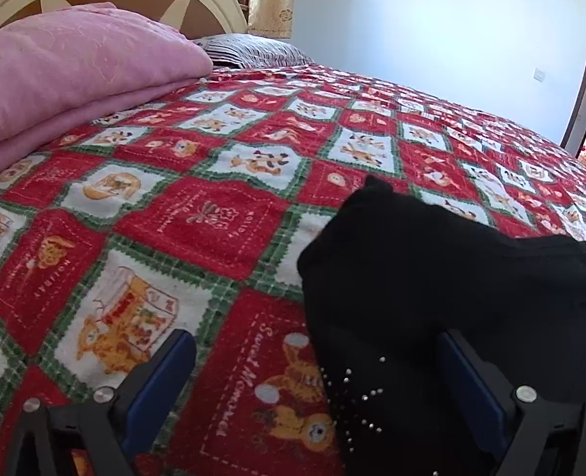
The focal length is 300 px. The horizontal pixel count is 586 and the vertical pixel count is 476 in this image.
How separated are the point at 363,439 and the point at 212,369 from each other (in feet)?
0.227

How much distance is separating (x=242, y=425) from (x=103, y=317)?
0.088 metres

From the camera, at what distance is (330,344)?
0.368 ft

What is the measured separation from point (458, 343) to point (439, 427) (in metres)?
0.033

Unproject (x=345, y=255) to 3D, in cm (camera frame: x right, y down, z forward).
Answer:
(2.4, 0.8, 13.5)

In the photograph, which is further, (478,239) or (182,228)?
(182,228)

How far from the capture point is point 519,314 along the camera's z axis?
11.1 cm

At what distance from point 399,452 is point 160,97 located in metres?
0.597

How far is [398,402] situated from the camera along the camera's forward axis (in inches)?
3.56

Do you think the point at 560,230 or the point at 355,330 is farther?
the point at 560,230

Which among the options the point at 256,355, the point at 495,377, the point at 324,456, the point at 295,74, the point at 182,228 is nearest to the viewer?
the point at 495,377

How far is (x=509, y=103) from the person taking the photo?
1.699 metres

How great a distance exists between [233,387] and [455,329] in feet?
0.309

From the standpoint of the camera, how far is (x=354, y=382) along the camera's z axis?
0.098m

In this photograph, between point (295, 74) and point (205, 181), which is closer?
point (205, 181)

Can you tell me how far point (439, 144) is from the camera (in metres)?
0.426

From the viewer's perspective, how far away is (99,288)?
5.46 inches

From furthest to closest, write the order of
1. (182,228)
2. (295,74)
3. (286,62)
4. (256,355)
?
(286,62)
(295,74)
(182,228)
(256,355)

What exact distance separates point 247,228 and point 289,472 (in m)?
0.144

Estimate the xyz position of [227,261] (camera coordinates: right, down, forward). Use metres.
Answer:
(-0.037, 0.013, 0.166)

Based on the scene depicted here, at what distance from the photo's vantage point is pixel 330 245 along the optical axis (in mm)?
140

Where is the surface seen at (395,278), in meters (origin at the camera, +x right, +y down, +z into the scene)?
(0.045, 0.018, 0.124)

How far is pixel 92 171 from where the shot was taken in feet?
0.746
